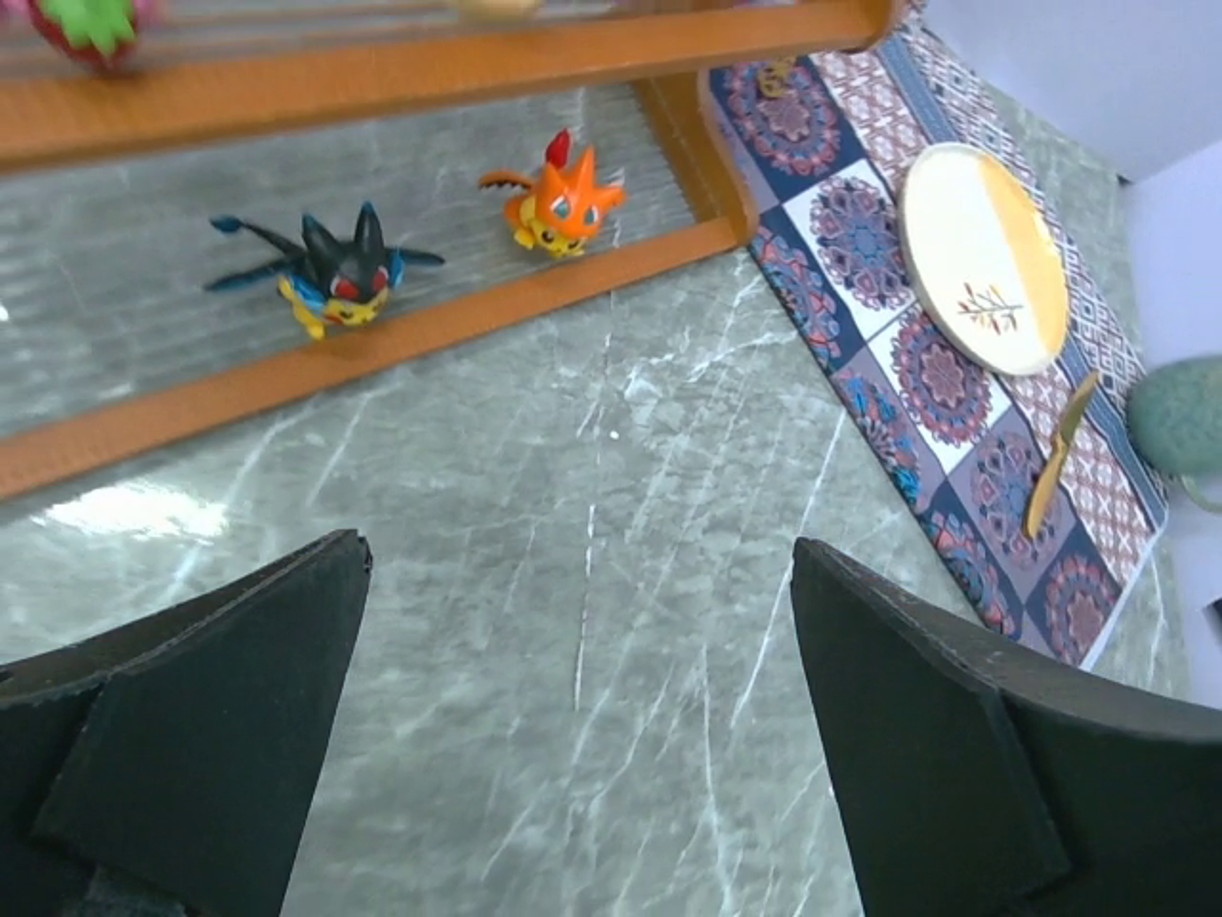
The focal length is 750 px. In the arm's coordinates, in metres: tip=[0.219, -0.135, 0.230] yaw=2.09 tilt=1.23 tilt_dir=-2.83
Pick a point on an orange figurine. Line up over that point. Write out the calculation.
Orange figurine: pixel (558, 211)
Spot straight below the gripper: (349, 622)
Gap right in the image ≈ 0.057 m
Gap up in the image ≈ 0.184 m
Image right, in the arm's axes = (cos(yaw), sin(yaw)) = (cos(2.09), sin(2.09)) = (-0.496, 0.868)
Image up, in the arm's axes = (-sin(yaw), cos(yaw)) = (-0.868, -0.496)
Move = gap right × image right + gap up × image up = 0.057 × (-0.496, 0.868) + 0.184 × (-0.868, -0.496) = (-0.188, -0.042) m
Target = tip + move = (0.219, -0.135) + (-0.188, -0.042) = (0.031, -0.177) m
Distance to move = √((-0.188)² + (-0.042)²) = 0.193 m
Lined up to begin with (within 0.02 m)? 0.193 ≥ 0.02, so no
